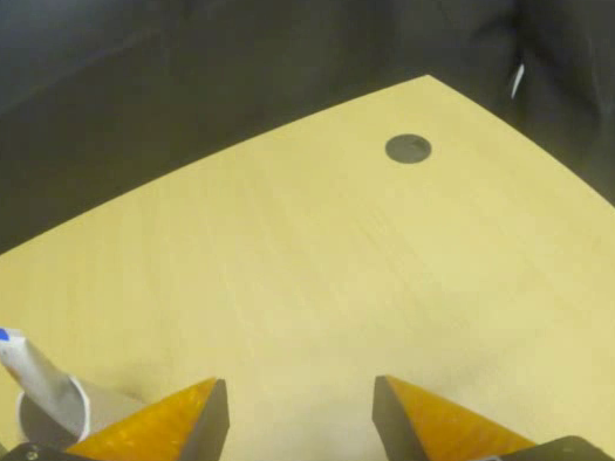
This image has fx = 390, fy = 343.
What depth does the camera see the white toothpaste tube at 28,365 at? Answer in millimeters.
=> The camera is 177 mm from the white toothpaste tube at 28,365.
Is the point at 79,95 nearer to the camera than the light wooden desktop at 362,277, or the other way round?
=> The light wooden desktop at 362,277, I think.
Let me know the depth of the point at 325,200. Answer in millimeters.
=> I'd estimate 421 mm.
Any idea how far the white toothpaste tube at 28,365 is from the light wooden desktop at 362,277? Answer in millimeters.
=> Somewhere around 281 mm.
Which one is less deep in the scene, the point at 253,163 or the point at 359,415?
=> Looks like the point at 359,415.
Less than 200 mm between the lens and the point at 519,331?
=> No.
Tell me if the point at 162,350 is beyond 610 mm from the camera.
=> No.
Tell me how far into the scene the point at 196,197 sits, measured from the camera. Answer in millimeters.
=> 462 mm from the camera.
